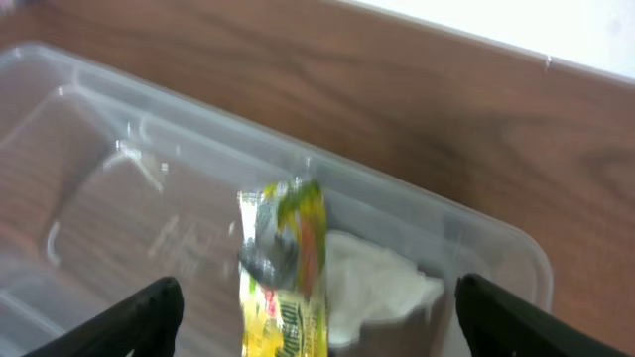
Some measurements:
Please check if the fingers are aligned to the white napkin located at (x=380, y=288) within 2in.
No.

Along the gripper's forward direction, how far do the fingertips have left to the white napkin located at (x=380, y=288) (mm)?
Approximately 86mm.

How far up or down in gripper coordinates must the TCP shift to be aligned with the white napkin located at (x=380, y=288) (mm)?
Down by 83mm.

